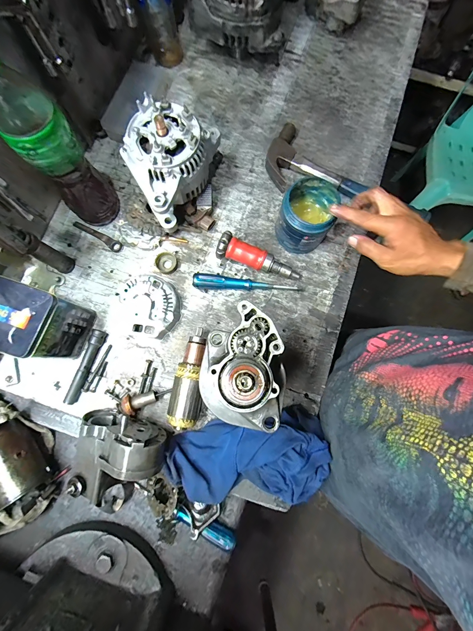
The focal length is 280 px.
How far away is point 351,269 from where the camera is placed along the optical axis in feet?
1.71

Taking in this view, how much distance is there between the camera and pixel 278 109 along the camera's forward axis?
23.05 inches

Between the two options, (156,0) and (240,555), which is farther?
(240,555)

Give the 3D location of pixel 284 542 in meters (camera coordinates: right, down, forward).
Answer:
(0.209, 0.987, 1.197)

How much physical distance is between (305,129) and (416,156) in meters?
1.32

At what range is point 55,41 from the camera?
16.70 inches

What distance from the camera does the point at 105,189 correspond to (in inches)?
18.85

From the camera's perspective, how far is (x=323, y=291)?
0.51m

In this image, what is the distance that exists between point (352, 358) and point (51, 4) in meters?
0.71

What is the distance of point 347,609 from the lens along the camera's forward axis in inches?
45.48

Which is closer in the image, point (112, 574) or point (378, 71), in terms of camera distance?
point (112, 574)

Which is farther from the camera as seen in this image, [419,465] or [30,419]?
[30,419]

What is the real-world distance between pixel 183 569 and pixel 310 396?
348 mm

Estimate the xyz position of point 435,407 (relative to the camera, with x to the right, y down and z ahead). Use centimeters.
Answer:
(18.5, 8.5, 25.6)

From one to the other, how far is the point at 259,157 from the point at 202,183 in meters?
0.16

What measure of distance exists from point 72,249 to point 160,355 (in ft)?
0.87

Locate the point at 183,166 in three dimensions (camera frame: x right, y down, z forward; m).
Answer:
(-0.079, -0.224, 0.413)

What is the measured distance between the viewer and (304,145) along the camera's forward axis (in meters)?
0.57

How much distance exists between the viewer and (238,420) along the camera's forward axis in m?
0.33

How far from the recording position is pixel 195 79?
595 mm

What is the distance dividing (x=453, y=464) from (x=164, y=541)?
0.46 m

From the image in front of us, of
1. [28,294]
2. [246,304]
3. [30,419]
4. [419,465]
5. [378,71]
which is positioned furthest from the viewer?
[378,71]

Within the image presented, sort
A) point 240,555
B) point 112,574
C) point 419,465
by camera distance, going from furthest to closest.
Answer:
point 240,555 > point 112,574 > point 419,465
